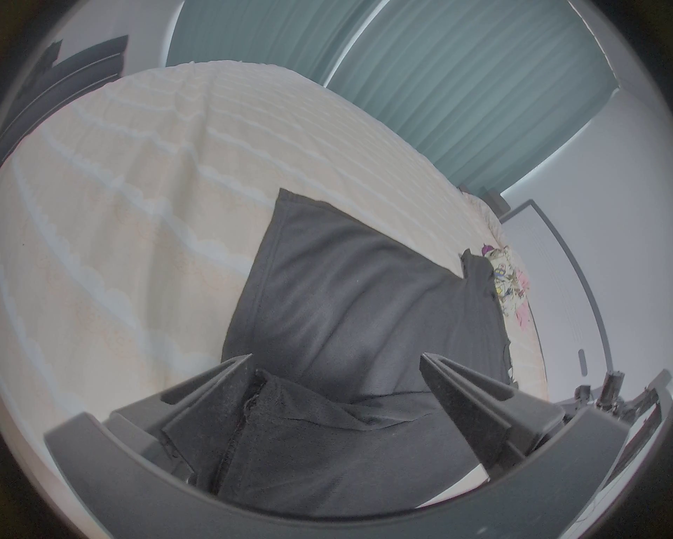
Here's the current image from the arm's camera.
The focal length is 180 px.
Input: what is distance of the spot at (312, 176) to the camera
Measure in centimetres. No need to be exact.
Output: 23 cm.
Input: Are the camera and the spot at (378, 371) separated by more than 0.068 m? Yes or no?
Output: Yes.
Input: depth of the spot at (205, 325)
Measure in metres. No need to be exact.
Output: 0.10 m.
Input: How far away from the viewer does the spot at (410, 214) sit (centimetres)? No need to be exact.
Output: 34 cm.
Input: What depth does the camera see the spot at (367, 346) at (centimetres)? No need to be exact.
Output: 15 cm.
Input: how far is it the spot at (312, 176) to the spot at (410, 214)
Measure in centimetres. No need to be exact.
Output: 21 cm.
